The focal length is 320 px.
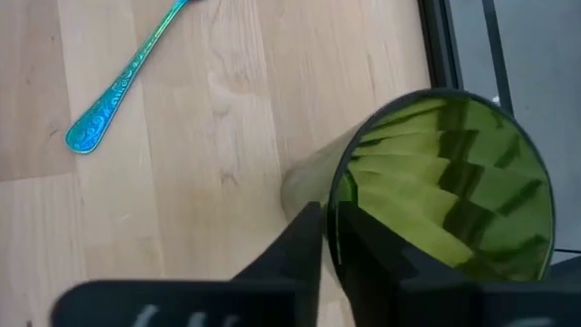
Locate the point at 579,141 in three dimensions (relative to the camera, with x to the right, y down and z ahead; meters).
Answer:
(1.456, -0.112, 1.567)

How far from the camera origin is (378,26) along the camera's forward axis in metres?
0.29

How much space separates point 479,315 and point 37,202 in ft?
0.82

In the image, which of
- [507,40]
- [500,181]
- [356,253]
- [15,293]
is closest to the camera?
[356,253]

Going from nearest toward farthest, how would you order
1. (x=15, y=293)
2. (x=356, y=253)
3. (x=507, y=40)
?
(x=356, y=253) < (x=15, y=293) < (x=507, y=40)

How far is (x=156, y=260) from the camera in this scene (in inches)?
8.83

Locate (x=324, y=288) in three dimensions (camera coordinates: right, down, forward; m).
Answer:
(0.027, 0.100, 0.255)

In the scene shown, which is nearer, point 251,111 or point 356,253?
point 356,253

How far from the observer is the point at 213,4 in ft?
0.82

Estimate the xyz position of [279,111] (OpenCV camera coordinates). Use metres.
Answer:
(-0.009, -0.042, 0.257)

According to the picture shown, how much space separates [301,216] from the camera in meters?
0.09

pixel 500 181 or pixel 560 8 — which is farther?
pixel 560 8

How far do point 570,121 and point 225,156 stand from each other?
197.5 centimetres

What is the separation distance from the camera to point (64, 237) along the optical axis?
21.0cm

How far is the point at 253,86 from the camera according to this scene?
0.25 m

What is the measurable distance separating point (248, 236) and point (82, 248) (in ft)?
0.36

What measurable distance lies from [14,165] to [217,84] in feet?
0.46

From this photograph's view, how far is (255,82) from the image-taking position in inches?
9.99

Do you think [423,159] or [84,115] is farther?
[84,115]

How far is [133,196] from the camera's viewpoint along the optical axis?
0.22 m

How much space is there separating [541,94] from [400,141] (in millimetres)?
1823

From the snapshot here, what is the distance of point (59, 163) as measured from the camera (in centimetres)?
21.2
